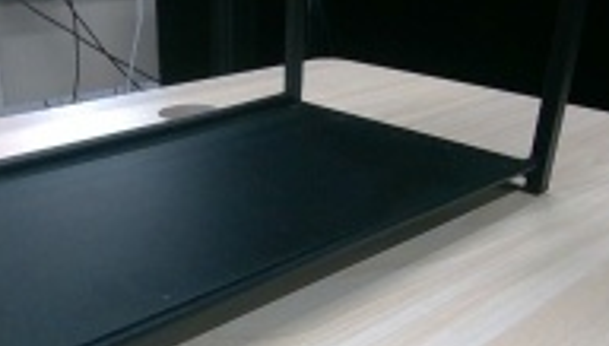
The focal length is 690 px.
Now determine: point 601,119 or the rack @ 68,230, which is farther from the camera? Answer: Probably point 601,119.
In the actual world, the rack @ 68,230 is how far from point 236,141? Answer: I'd say 16.1 cm.
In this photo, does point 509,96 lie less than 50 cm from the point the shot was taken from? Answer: No
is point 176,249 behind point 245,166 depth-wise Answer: No
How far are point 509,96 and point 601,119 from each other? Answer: 7.9 cm or so.
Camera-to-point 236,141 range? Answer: The camera is 45.9 cm from point 236,141.
